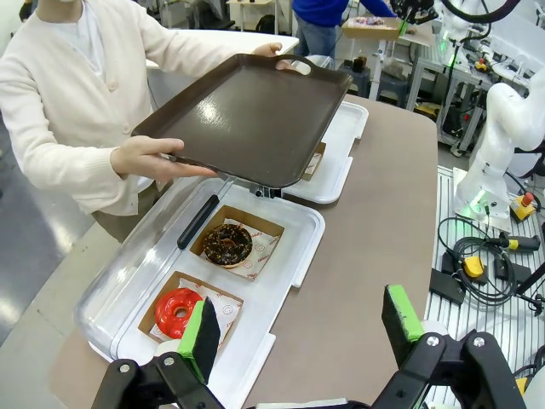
Estimate the camera's range to pixel <228, 380>. 17.0 in
is pixel <224, 124> further away than 40 in from cam No
is pixel <290, 61> closer than 53 in to the camera Yes
Looking at this photo, what's the depth of pixel <129, 43>? 22.2 in
What depth would a depth sensor at the camera report for pixel <174, 13>? 169.7 in
Is pixel <480, 58> located more distant from the camera compared to pixel <220, 99>? Yes
what's the real distance pixel <174, 13> to pixel <290, 61> 196.4 in
